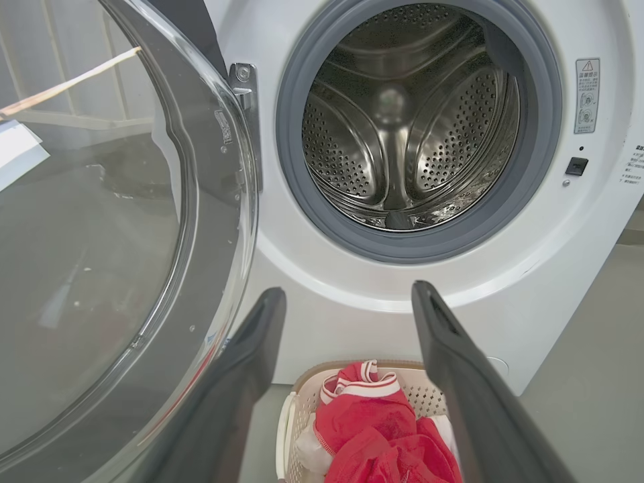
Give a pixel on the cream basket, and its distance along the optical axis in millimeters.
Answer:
(287, 429), 415 millimetres
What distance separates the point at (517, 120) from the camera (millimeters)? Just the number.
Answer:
396
